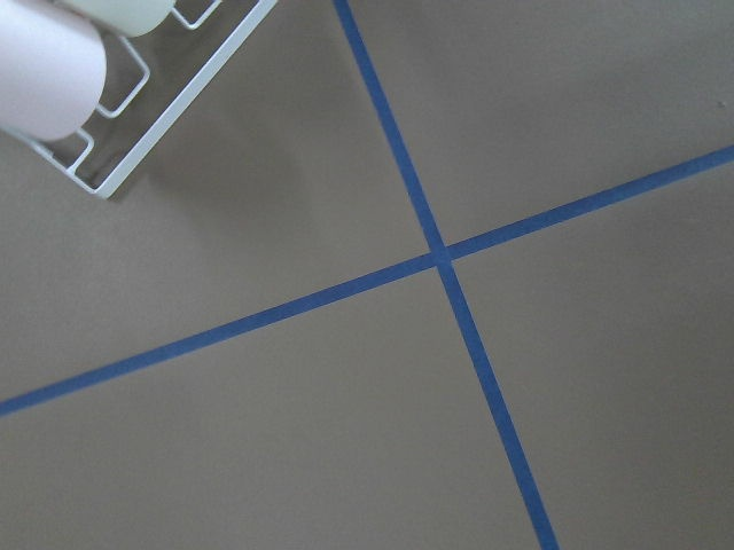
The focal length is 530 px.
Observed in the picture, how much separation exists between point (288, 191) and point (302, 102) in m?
0.07

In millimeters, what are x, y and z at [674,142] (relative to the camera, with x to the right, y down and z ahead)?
(195, -86, 338)

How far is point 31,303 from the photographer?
1.199ft

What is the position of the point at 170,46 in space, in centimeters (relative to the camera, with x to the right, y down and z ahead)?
(-14.2, -16.7, 38.3)

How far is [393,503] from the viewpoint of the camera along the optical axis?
322 mm

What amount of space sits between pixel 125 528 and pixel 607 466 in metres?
0.30

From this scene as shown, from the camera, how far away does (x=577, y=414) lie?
0.32m

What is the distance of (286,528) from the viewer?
1.069 feet

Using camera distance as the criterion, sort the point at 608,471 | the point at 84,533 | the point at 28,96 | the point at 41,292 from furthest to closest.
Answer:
the point at 41,292, the point at 84,533, the point at 608,471, the point at 28,96

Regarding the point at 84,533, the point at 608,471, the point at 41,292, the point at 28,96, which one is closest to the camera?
the point at 28,96

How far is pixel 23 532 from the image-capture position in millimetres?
342

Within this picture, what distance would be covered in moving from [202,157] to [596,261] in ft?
0.89

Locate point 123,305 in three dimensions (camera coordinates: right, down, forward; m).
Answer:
(-0.164, 0.018, 0.359)

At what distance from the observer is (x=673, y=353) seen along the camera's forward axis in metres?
0.32

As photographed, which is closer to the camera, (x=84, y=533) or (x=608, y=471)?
(x=608, y=471)

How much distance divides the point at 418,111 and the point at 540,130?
81 mm

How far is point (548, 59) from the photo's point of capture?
1.167 feet

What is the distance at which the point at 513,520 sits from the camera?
0.31 meters

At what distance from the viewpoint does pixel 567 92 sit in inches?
13.81

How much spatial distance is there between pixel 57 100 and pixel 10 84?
0.02 m

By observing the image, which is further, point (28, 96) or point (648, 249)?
point (648, 249)

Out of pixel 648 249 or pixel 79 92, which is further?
pixel 648 249

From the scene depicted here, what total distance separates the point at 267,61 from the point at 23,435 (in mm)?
303
